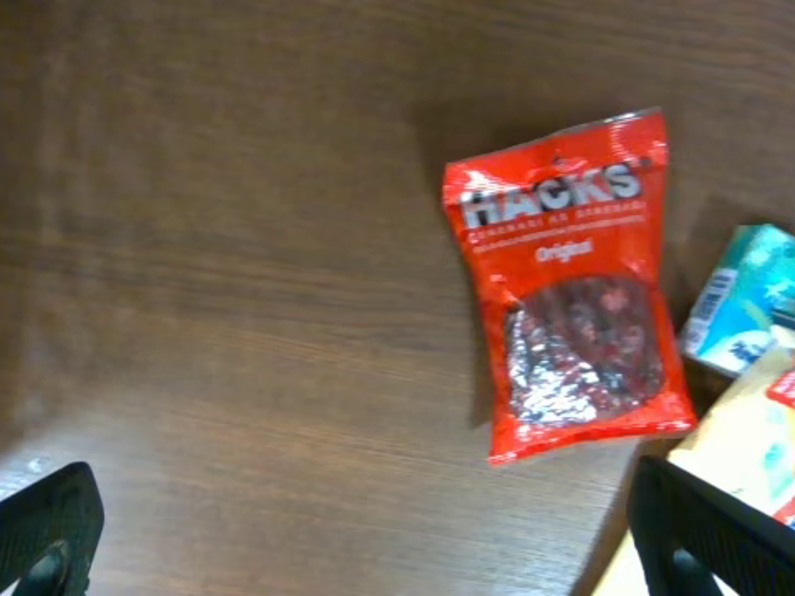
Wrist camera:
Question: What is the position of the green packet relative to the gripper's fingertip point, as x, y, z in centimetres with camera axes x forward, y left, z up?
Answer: (17.2, -20.6, 4.6)

